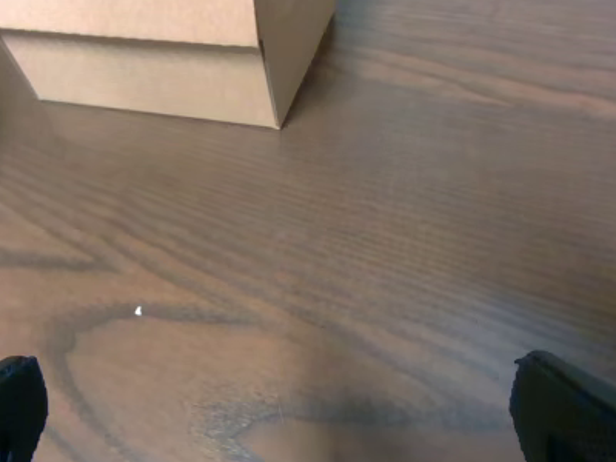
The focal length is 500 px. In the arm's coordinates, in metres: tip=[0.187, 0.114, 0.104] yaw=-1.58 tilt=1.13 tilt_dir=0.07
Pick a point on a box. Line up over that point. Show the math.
Box: at (139, 11)
Spot straight below the gripper: below the picture
Error right in the picture ~ -0.078 m
Error up in the picture ~ 0.212 m
Picture right, in the arm's axes = (cos(yaw), sin(yaw)) = (cos(-1.58), sin(-1.58)) = (-0.009, -1.000)
Picture up, in the arm's axes = (-sin(yaw), cos(yaw)) = (1.000, -0.009)
Move = error right * picture right + error up * picture up = -0.078 * (-0.009, -1.000) + 0.212 * (1.000, -0.009) = (0.213, 0.076) m
Goal = tip + move = (0.187, 0.114) + (0.213, 0.076) = (0.400, 0.190) m
Distance to move = sqrt(0.213**2 + 0.076**2) = 0.226 m
Lined up to begin with (within 0.02 m)? 0.226 >= 0.02, so no
